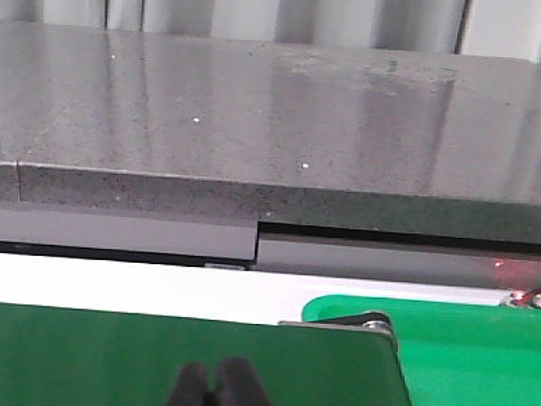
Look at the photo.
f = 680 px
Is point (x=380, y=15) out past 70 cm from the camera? Yep
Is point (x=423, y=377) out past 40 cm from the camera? Yep
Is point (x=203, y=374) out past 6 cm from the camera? Yep
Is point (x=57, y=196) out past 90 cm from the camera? Nope
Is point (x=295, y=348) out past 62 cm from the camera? Nope
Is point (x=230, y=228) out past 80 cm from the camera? Nope
